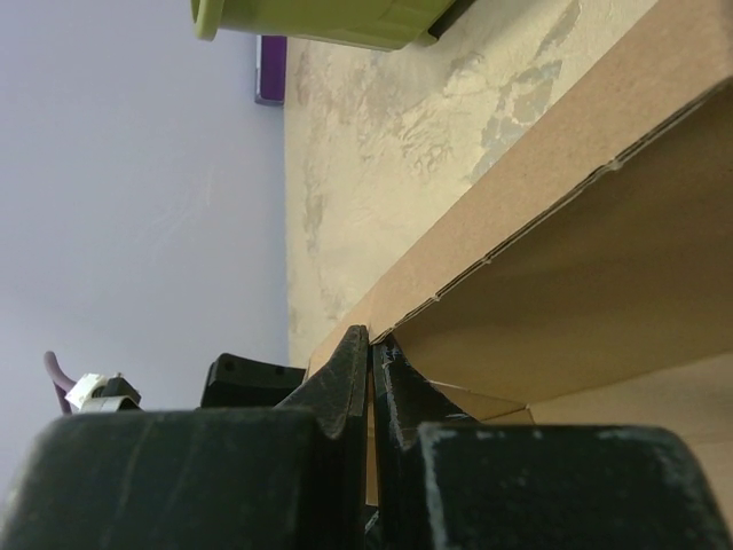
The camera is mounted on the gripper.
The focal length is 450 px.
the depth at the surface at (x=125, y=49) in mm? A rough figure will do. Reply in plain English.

674mm, roughly.

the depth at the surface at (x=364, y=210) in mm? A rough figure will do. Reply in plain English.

458mm, roughly.

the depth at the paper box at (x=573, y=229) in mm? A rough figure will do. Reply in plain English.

91mm, roughly.

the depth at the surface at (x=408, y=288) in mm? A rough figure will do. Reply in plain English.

123mm, roughly.

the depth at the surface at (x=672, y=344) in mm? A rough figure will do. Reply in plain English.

158mm, roughly.

